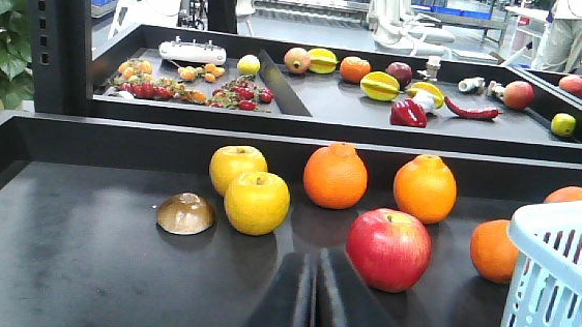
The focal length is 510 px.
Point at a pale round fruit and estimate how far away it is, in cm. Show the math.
Position in the image: (257, 199)
Edges: (224, 203), (289, 203)
Apparent size = 289 − 224 = 65 px
Actual size ≈ 8.7 cm
Depth = focal length × actual size ÷ apparent size = 510 × 8.7 ÷ 65 = 68.3 cm
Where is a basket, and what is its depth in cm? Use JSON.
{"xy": [581, 308], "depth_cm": 42.1}
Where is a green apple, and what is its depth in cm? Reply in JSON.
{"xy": [562, 124], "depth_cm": 133.8}
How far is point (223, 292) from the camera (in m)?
0.59
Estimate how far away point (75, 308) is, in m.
0.53
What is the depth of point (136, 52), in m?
1.50
